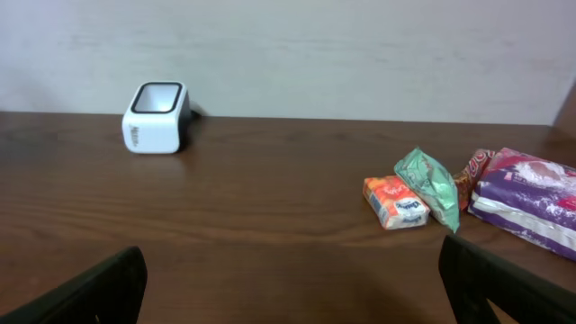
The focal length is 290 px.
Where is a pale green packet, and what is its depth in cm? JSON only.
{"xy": [427, 176], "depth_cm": 35.2}
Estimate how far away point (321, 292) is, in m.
0.272
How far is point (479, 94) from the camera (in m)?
0.581
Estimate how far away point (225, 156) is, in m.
0.481
